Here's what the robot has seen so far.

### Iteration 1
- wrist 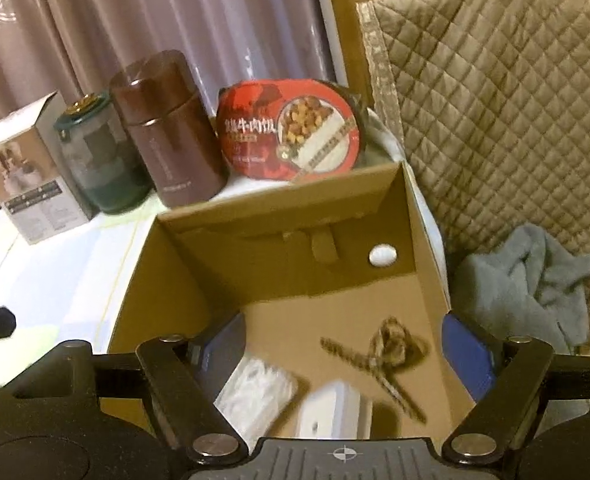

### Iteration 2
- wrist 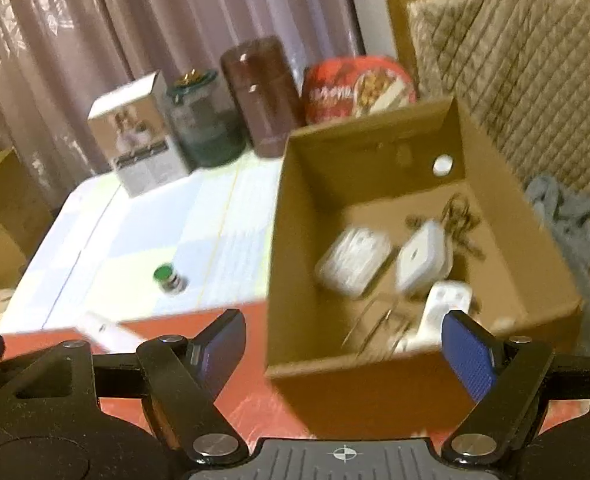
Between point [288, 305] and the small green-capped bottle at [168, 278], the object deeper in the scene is the small green-capped bottle at [168, 278].
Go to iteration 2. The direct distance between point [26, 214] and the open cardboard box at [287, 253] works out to 1.299 m.
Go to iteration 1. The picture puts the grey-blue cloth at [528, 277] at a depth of 0.577 m.
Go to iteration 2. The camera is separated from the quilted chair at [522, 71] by 0.690 m.
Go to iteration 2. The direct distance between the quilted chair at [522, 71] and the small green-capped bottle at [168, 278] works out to 0.696 m.
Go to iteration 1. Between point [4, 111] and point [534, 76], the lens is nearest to point [534, 76].
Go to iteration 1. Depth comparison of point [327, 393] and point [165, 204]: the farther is point [165, 204].
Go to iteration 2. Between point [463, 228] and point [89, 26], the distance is 1.645 m.
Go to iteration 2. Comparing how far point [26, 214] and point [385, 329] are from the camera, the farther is point [26, 214].
